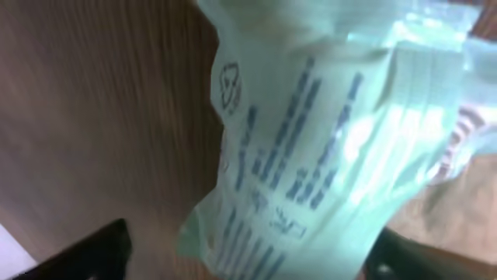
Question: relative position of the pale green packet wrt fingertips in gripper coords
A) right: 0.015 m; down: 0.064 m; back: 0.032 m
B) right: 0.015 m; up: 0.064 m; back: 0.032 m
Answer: B

